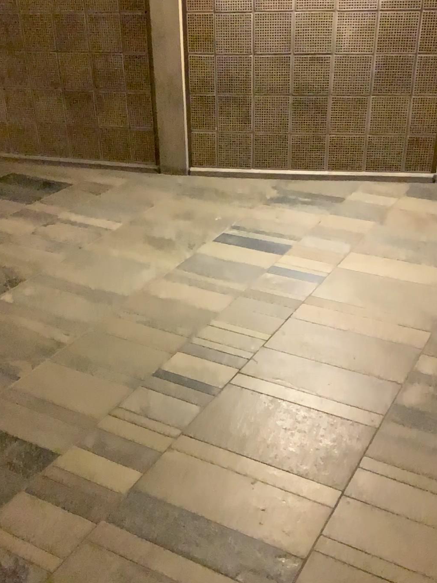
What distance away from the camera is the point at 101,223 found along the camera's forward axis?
4185mm

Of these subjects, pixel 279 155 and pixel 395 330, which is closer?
pixel 395 330

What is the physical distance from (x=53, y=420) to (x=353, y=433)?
109cm

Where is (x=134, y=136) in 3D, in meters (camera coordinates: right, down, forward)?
(-0.61, -1.12, 4.95)

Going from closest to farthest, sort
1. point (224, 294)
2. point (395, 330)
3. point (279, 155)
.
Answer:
1. point (395, 330)
2. point (224, 294)
3. point (279, 155)

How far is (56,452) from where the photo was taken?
2.35m

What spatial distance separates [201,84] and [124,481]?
3.18 metres

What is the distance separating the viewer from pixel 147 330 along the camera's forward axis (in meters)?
3.07

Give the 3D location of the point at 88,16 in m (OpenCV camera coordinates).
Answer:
(-0.88, -1.85, 4.66)

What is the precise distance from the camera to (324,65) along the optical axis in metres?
4.47

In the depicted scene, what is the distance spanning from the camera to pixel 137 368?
281 centimetres

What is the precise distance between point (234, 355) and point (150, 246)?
123cm

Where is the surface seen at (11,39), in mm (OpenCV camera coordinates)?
(-1477, -1797, 4905)

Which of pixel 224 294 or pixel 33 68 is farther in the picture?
pixel 33 68

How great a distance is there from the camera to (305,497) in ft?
6.99

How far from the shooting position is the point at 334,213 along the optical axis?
4.25m

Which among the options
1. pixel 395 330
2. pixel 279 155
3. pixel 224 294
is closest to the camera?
pixel 395 330

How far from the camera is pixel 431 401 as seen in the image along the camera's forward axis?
8.38 ft

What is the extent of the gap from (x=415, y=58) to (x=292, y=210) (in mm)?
1220

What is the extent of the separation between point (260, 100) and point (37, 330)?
7.90ft

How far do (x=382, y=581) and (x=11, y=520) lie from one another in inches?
43.3

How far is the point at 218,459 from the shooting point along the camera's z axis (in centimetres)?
231

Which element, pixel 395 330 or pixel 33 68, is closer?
pixel 395 330
